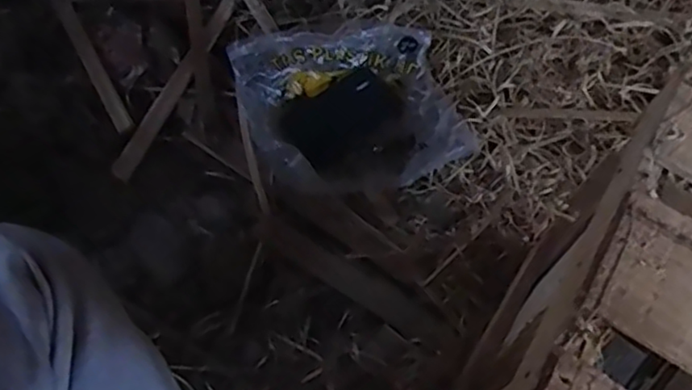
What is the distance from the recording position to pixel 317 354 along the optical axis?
0.714 m

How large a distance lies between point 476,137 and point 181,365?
17.38 inches

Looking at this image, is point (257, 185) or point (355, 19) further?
point (355, 19)

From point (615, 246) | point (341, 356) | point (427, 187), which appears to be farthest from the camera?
point (427, 187)

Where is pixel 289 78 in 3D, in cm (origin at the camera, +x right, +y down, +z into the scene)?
(-7.3, -14.9, 81.0)

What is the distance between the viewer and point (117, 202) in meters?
0.761

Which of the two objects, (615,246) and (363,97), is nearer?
(615,246)

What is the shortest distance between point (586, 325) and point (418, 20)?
637 mm

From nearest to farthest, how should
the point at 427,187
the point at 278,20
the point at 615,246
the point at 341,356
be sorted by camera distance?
the point at 615,246 < the point at 341,356 < the point at 427,187 < the point at 278,20

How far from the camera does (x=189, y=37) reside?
33.90 inches

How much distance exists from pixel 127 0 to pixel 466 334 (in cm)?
63.6

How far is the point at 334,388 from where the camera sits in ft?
2.255

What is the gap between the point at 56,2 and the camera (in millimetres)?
895

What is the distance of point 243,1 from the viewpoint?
0.892 metres

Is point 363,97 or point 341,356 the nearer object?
point 341,356

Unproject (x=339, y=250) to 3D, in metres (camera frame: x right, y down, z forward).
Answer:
(-0.008, 0.067, 0.758)

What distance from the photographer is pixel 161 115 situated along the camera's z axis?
82.5 cm

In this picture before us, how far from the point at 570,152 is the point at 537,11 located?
20.9cm

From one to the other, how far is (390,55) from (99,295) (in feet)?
1.681

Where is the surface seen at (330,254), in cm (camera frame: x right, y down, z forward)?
(-1.9, 7.1, 75.6)

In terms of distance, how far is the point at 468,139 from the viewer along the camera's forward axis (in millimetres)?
797

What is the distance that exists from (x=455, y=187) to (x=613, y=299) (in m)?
0.446

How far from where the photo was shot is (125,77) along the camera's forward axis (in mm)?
844
